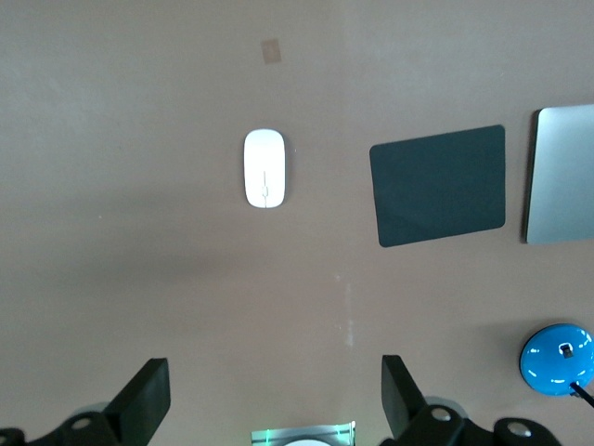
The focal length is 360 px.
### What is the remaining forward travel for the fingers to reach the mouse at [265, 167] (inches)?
approx. 14.1 in

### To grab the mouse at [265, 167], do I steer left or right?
left

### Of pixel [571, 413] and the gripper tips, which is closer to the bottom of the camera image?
pixel [571, 413]

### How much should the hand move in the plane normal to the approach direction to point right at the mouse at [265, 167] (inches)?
left by 1.5 in, up by 4.5 in

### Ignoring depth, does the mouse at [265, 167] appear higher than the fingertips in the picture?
yes

